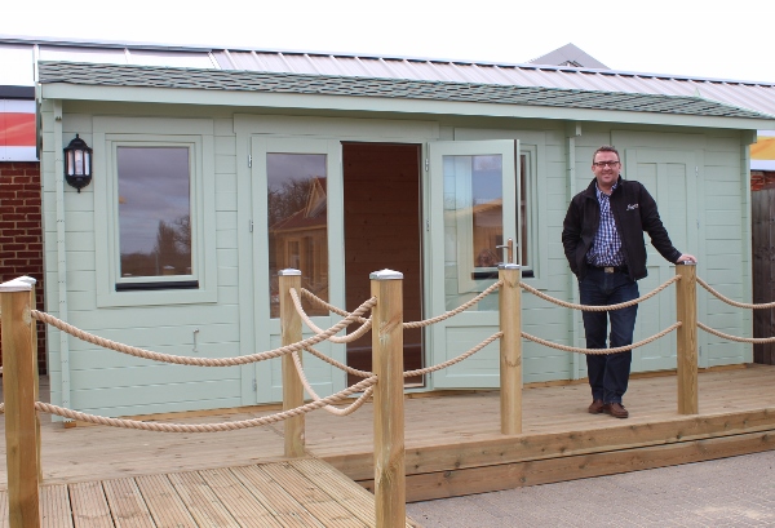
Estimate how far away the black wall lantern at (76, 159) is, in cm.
555.5
